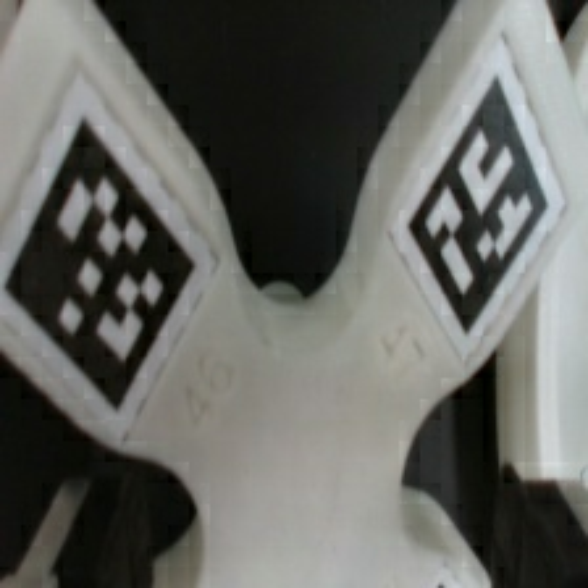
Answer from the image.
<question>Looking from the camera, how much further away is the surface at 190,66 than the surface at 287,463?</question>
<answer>4.2 cm.</answer>
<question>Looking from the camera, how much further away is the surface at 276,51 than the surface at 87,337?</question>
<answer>6.0 cm.</answer>
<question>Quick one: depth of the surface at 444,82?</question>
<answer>7.4 cm.</answer>
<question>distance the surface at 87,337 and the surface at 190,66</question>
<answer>6.9 cm.</answer>
